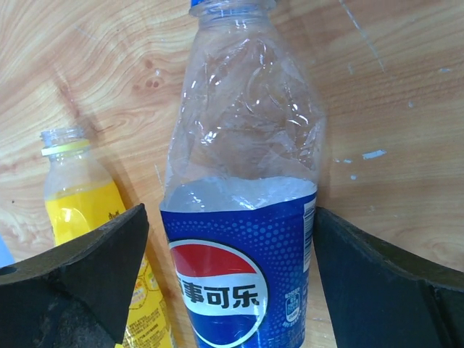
Does the end effector need a leftward or rightward shift to align with the yellow bottle near (83, 202)?
Left.
Where is the label near (241, 250) left-right relative to the gripper fingers, and how far?
0.5 cm to the right.
Along the gripper's axis, how far is the yellow bottle near (83, 202) ahead of the jaws?
3.5 cm.
